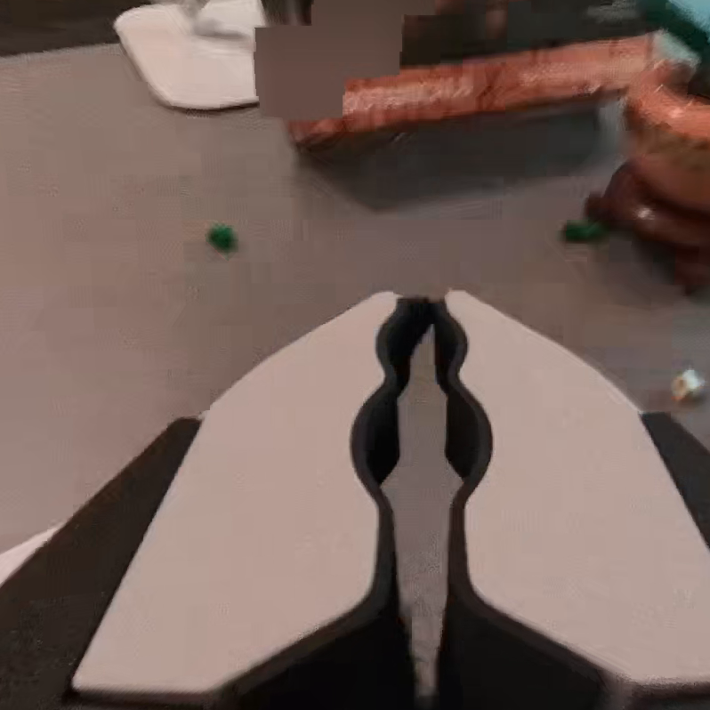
Estimate the distance between the camera and the spot at (404,214). Use centimetres.
33.9cm
Estimate the distance between the camera and the spot at (634,647). Use centimetres.
6.4cm
Estimate the distance between the camera and the spot at (658,105). Use centimetres.
26.8cm
Estimate the distance between the camera and the spot at (606,81). Use centimetres.
35.7cm
Estimate the distance between the camera and the spot at (415,575). Use centimetres.
20.4cm
